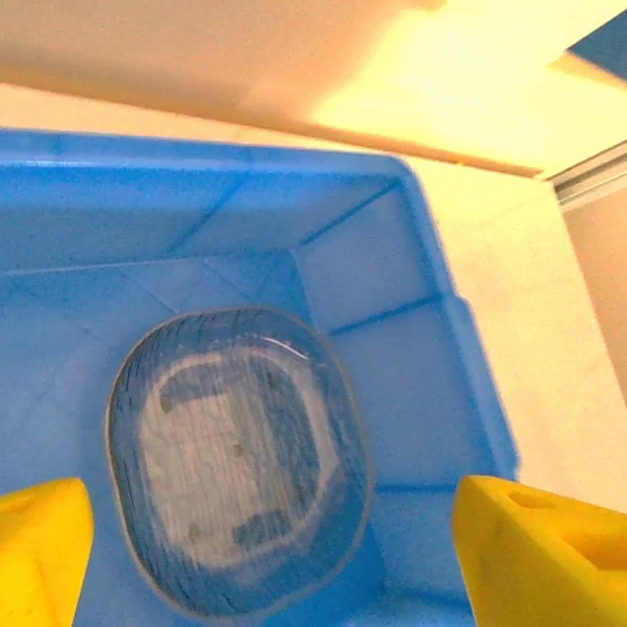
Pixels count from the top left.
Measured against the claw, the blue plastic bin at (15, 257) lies left.
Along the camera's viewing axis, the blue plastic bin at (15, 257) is twenty-two centimetres out.
